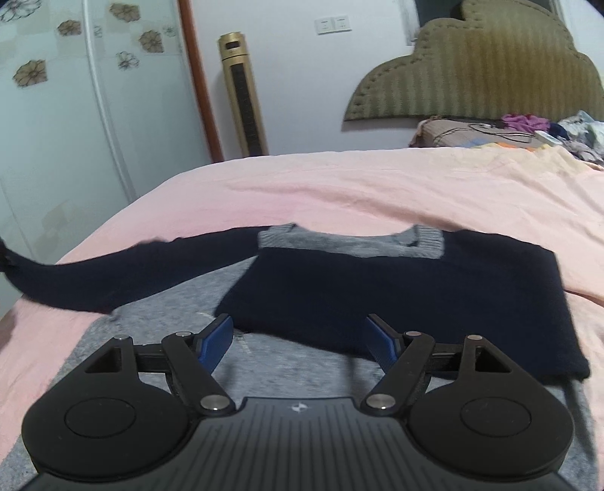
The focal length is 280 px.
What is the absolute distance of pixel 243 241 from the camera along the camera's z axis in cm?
33.1

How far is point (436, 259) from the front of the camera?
0.789ft

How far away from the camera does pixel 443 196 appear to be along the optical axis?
14.55 inches

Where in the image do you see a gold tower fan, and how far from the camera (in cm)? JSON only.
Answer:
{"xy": [241, 93], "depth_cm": 113.6}

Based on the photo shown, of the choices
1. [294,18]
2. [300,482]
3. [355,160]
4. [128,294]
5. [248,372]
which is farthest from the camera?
[294,18]

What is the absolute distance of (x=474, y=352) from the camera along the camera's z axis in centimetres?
7.4

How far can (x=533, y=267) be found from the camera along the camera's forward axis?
0.627 ft

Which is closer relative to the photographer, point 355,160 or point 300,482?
point 300,482

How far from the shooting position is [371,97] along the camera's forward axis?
1214 mm

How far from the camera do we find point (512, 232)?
0.864ft

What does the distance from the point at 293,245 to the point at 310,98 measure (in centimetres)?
128.0

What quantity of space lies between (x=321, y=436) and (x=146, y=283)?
0.921ft

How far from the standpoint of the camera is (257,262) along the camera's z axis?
0.275 meters

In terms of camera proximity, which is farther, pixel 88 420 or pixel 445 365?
pixel 445 365

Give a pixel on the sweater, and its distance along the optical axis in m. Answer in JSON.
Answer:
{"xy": [396, 298], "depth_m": 0.207}

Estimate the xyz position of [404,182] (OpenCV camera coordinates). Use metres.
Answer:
(0.173, -0.117, 0.432)

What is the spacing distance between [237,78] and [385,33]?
0.775m

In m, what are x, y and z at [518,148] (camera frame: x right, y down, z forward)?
(0.563, -0.269, 0.525)

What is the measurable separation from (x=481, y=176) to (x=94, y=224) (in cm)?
104.3
